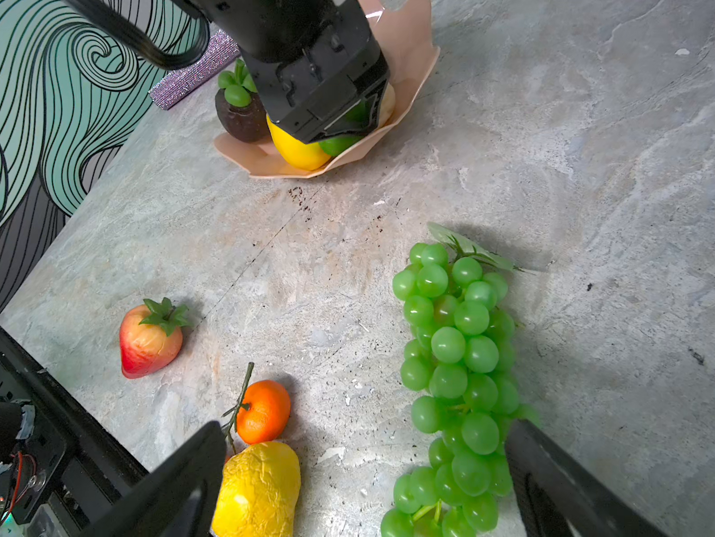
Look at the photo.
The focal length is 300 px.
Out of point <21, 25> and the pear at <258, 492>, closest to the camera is the pear at <258, 492>.
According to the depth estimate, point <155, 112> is 23 inches from the camera.
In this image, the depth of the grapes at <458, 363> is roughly 6 inches.
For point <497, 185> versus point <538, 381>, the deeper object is point <497, 185>.
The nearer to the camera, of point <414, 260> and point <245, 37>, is point <245, 37>.
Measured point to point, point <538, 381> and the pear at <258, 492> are 7 inches apart.
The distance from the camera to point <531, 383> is 7 inches.
